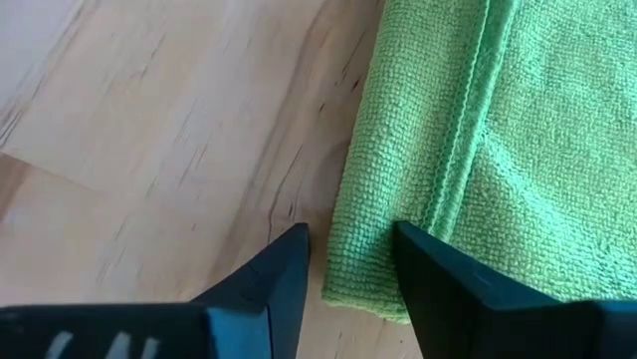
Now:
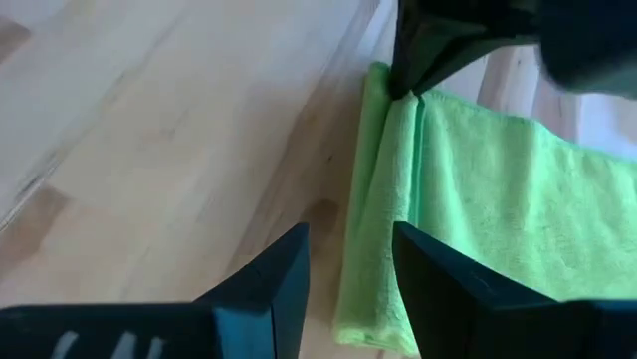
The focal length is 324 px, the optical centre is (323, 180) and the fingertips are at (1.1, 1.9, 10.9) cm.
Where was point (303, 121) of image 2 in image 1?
[313, 38]
